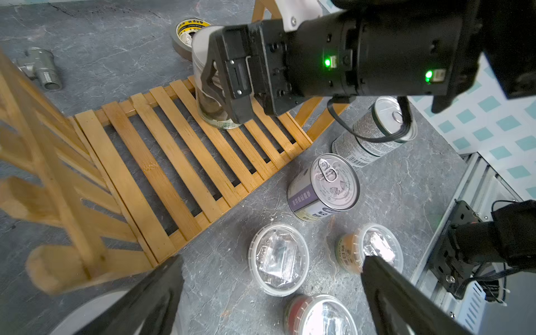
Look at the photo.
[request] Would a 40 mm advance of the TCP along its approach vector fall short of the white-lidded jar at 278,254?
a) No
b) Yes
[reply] b) Yes
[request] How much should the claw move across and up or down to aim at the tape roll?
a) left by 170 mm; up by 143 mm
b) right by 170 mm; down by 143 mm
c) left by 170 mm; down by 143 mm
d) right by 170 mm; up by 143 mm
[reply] a) left by 170 mm; up by 143 mm
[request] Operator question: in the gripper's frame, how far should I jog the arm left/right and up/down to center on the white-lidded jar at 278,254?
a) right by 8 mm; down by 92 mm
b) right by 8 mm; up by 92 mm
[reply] a) right by 8 mm; down by 92 mm
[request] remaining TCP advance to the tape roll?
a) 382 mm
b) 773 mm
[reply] a) 382 mm
